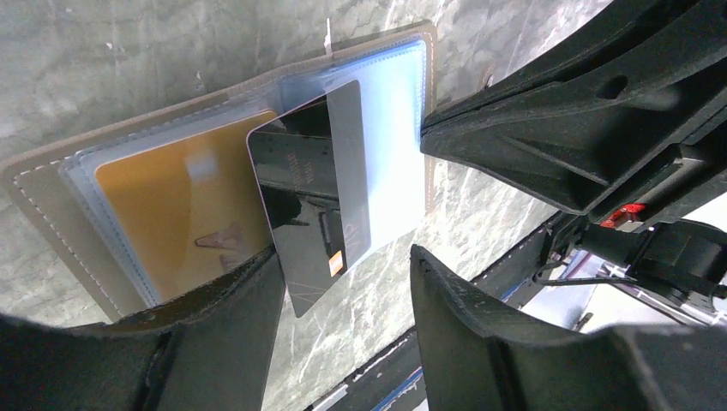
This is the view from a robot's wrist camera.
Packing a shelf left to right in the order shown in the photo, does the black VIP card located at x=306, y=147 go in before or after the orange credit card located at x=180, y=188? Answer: After
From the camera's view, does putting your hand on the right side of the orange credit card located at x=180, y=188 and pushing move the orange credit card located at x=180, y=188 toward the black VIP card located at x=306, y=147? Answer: No
